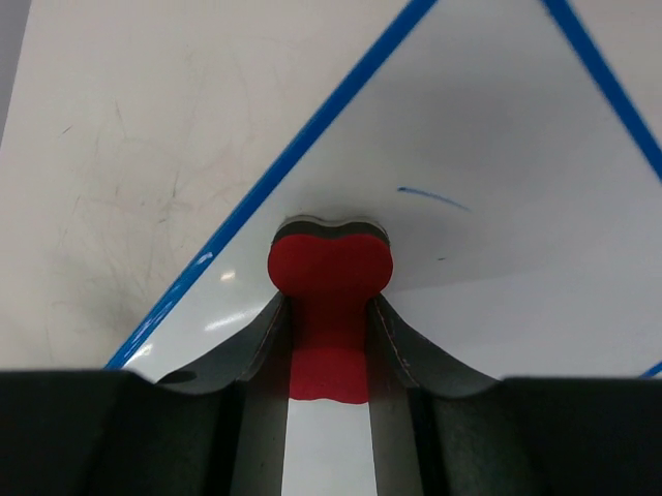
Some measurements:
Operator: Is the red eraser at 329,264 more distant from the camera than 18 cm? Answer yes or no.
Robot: no
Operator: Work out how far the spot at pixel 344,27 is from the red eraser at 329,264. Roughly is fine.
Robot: 24 cm
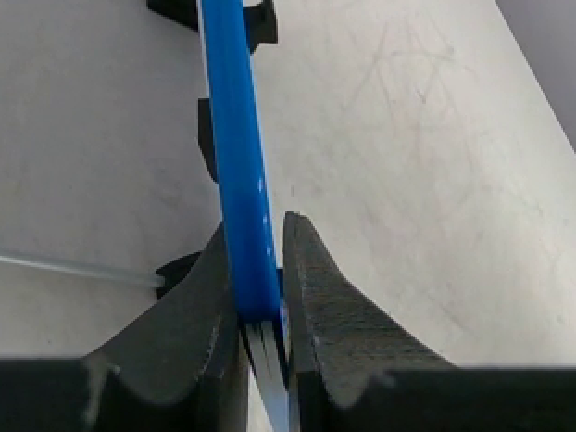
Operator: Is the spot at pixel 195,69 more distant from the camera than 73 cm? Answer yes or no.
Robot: no
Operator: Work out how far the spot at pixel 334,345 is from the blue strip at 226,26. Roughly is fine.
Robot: 5 cm
